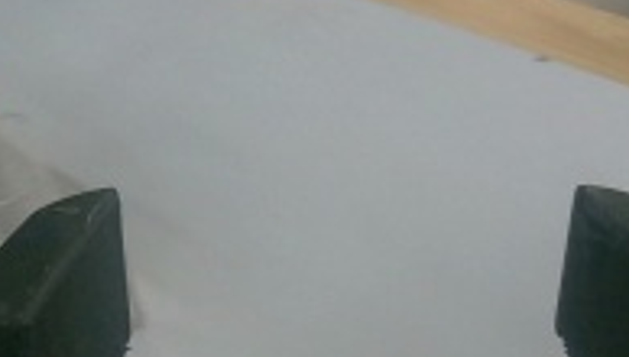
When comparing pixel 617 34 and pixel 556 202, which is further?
pixel 617 34

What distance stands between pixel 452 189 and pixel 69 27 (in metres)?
0.27

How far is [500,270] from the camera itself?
0.995 feet

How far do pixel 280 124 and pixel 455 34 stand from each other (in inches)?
5.13

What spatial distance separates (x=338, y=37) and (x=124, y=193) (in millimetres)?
170

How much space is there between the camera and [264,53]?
429 millimetres

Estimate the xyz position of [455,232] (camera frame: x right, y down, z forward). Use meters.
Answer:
(0.064, 0.025, 0.321)

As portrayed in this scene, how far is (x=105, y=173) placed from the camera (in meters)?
0.36

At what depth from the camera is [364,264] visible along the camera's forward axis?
309mm

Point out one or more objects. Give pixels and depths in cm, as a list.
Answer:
- white table [371,180]: 34.7 cm

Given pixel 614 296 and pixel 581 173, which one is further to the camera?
pixel 581 173

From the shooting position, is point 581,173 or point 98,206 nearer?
point 98,206

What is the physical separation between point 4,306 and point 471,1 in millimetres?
474

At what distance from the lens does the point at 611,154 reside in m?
0.35

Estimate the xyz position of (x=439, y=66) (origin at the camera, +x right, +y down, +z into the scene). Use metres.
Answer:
(0.071, -0.063, 0.413)

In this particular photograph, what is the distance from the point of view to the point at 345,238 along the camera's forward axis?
1.049 feet

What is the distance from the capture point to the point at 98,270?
8.6 cm

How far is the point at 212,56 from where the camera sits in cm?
42.9
